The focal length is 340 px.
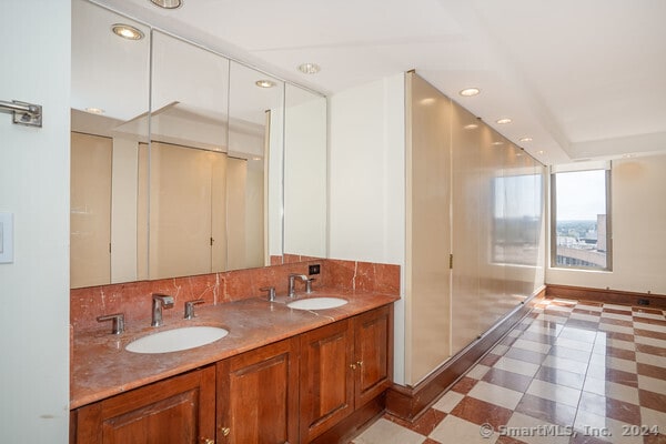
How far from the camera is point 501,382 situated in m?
2.85

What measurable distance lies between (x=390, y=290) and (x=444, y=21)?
1675 mm

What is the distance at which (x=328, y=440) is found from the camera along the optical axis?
6.34 feet

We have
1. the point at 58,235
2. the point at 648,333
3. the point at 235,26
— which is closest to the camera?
the point at 58,235

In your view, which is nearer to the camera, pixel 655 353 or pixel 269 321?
pixel 269 321

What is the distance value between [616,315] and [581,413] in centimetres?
341

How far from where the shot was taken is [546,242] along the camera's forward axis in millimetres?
6219

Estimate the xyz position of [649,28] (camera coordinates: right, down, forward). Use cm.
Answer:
(196, -120, 208)

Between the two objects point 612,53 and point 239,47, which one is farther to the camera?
point 612,53

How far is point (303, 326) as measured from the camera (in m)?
1.73

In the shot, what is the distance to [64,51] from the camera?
1.00 meters

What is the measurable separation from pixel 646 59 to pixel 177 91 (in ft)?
10.8

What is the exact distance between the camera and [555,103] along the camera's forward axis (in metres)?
3.37

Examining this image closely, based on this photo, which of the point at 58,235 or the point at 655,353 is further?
the point at 655,353

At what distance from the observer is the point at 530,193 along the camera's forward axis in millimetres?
5105

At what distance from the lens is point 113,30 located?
1.66 meters

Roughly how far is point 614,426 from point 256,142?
309 centimetres

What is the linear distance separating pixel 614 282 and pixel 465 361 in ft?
14.5

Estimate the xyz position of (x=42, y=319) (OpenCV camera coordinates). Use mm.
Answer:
(-829, 277, 959)

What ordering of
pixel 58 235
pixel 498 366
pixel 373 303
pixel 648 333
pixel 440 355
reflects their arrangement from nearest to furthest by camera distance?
1. pixel 58 235
2. pixel 373 303
3. pixel 440 355
4. pixel 498 366
5. pixel 648 333

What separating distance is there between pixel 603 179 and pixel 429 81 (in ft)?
17.0

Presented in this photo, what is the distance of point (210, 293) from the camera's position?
2.09 metres

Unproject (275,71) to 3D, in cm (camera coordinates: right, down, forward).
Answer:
(-40, -106, 236)
